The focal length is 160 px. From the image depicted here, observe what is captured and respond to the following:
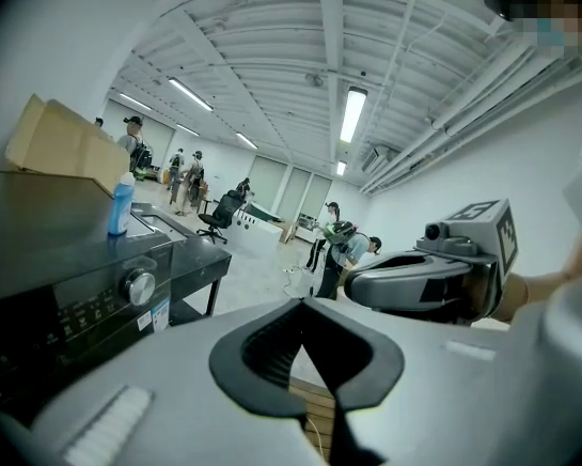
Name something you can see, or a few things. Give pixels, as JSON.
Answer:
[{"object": "ribbed white ceiling", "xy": [283, 46]}]

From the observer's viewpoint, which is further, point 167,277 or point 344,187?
point 344,187

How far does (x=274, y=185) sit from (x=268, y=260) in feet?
7.953

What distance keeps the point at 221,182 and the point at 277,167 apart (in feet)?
5.868

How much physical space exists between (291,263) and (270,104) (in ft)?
10.946

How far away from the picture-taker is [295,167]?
15.186 feet

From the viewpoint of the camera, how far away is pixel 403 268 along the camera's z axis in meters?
0.110

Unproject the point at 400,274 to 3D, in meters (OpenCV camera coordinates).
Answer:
(0.081, 0.032, 0.104)

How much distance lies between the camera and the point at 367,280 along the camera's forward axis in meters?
0.109

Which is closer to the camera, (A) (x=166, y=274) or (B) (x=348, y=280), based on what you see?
(B) (x=348, y=280)

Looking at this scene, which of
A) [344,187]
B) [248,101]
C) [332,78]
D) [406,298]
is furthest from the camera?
[344,187]

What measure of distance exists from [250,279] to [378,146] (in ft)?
10.826

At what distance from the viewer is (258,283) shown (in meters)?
2.386

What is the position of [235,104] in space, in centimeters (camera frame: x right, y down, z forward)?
(-125.4, -276.2, 281.6)

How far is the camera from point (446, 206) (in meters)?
1.379

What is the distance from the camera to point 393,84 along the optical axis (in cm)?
116.7

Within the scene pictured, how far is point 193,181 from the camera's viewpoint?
3312mm

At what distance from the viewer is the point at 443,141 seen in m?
1.127
